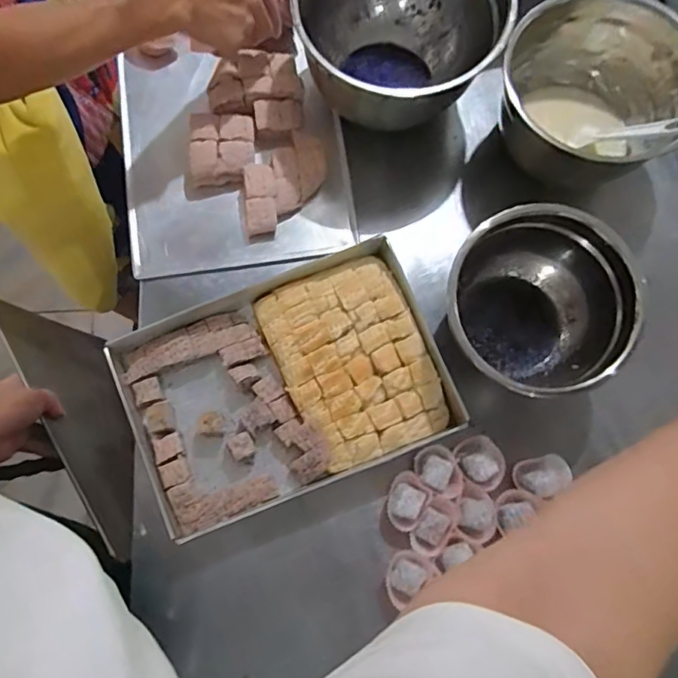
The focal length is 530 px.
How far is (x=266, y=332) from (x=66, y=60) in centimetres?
29.1

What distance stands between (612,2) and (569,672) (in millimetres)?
631

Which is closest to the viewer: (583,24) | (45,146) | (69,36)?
(69,36)

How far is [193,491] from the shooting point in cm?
50.3

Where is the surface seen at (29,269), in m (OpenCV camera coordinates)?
(-0.821, -0.181, 1.342)

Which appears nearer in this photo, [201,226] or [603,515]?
[603,515]

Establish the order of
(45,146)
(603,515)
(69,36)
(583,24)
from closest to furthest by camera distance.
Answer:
1. (603,515)
2. (69,36)
3. (45,146)
4. (583,24)

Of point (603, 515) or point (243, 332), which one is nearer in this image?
point (603, 515)

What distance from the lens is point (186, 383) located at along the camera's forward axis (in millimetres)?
554

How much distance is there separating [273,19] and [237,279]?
0.272 meters

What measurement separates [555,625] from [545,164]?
513 millimetres

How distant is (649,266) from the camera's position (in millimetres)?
640

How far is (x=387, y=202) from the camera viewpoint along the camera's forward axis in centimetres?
67.8

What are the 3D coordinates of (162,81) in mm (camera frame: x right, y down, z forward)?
(-216, -307, 649)

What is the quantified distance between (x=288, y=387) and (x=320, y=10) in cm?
43.1

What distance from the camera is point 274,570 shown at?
0.529 meters

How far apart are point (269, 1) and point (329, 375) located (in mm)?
385

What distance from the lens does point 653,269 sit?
639 millimetres

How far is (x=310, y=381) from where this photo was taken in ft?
1.742

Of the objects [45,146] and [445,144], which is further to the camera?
[445,144]

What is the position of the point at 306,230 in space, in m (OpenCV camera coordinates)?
(-0.039, -0.118, 0.606)

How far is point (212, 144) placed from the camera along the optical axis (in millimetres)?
594

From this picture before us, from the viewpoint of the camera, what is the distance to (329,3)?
63.2 centimetres
